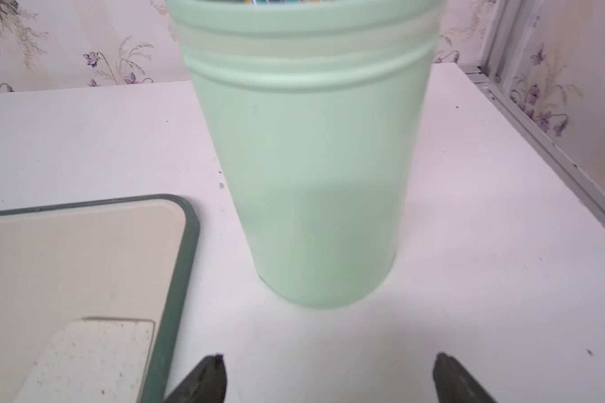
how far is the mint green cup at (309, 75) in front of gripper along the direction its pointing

0.036 m

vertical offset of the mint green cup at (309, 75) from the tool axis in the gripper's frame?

0.079 m up

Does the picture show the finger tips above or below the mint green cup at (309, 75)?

below

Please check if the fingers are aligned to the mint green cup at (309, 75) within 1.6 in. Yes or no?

no

